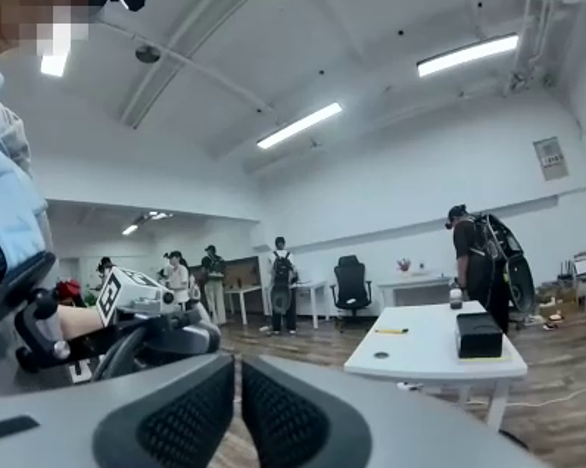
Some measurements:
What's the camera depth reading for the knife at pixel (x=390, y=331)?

1.02 m.

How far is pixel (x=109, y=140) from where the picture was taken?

2.12 m.

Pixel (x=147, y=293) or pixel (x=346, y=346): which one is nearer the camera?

Pixel (x=147, y=293).

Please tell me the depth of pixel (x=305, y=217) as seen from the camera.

4.24 m.

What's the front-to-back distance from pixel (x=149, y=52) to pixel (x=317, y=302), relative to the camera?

2.98 m.

